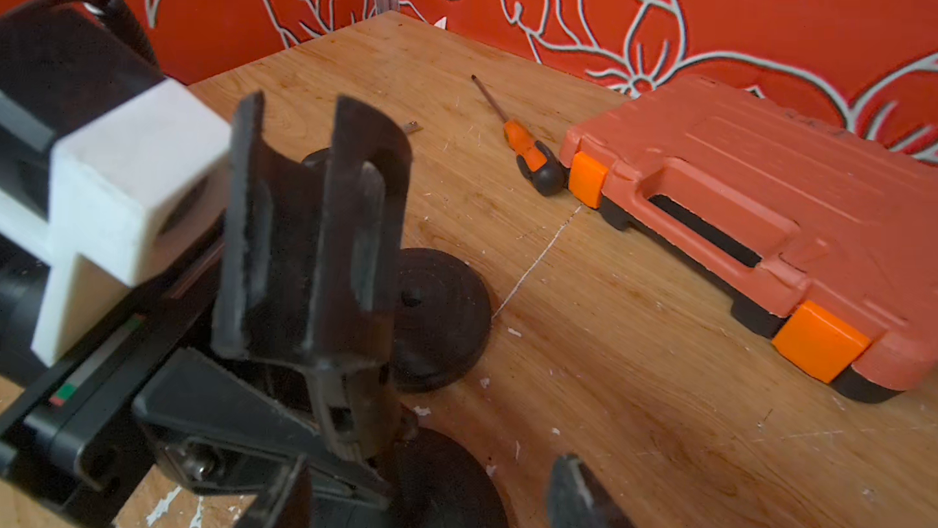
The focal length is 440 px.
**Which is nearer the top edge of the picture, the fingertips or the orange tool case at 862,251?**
the orange tool case at 862,251

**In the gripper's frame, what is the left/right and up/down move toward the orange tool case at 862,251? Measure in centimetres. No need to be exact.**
27 centimetres to the right and 4 centimetres down

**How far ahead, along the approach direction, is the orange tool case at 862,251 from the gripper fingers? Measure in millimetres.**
~180 millimetres

